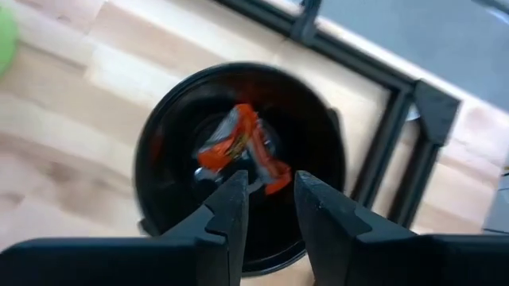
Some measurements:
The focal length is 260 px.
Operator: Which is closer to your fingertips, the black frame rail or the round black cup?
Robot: The fingertips lie closer to one of the black frame rail and the round black cup: the round black cup.
